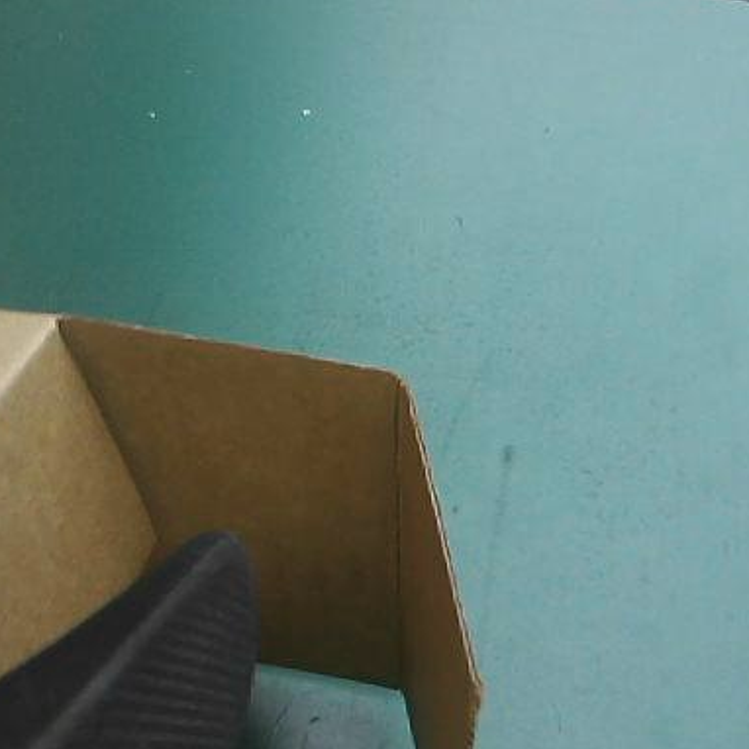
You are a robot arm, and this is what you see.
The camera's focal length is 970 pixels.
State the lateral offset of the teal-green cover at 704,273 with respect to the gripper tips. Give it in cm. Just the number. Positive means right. 10.7
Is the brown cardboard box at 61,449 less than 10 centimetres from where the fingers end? No
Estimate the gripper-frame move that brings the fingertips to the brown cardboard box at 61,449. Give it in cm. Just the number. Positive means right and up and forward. -14.4, -6.8, 17.5
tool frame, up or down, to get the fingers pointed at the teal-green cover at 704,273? down
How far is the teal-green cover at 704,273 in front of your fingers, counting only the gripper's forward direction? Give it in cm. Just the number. 42.3
